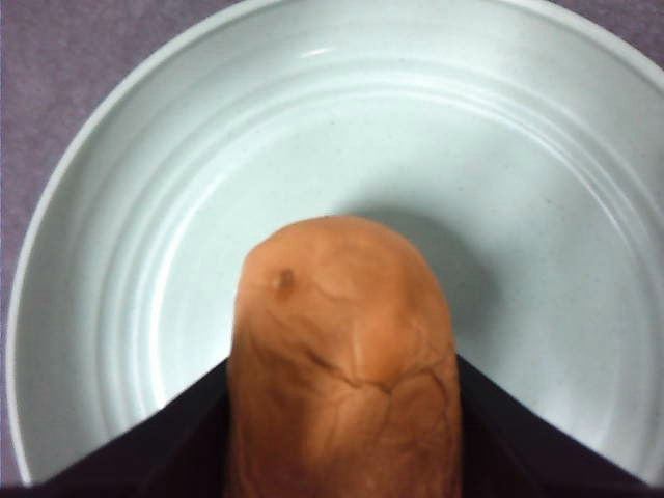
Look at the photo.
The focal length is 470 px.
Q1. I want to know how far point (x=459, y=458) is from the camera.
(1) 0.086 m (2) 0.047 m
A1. 1

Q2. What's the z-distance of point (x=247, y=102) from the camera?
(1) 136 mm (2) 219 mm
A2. 1

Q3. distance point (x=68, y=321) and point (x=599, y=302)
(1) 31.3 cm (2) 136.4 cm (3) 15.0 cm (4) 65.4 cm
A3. 3

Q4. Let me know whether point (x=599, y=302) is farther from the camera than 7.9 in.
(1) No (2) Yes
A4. 1

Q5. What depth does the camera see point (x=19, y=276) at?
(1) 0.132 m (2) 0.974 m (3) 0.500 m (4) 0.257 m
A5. 1

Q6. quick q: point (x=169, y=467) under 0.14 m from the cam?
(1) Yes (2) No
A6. 1

